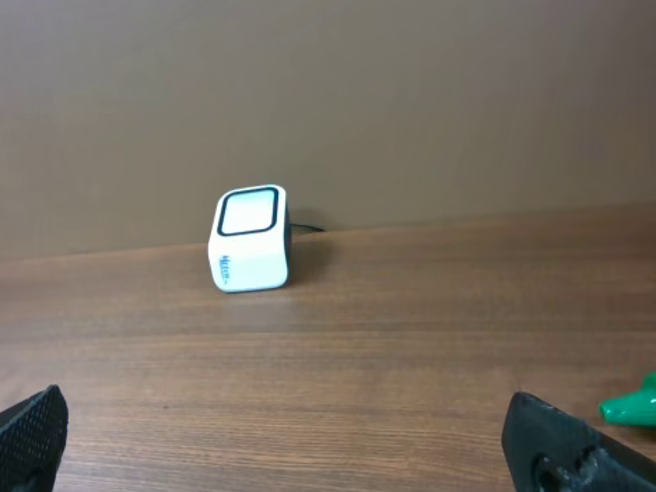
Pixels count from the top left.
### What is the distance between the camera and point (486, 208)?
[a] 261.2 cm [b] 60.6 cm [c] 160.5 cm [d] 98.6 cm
b

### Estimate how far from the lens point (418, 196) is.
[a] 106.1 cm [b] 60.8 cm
b

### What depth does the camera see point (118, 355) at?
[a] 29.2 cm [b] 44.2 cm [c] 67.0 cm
b

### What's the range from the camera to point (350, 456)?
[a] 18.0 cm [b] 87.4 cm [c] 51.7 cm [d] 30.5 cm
d

